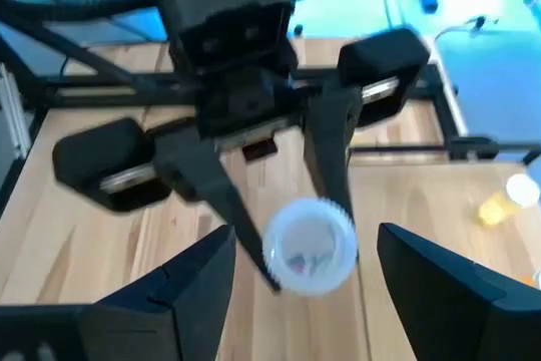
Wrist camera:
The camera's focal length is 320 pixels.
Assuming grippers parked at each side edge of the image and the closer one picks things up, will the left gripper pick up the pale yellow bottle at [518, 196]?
no

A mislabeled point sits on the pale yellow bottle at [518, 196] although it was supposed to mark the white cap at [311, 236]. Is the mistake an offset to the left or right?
right

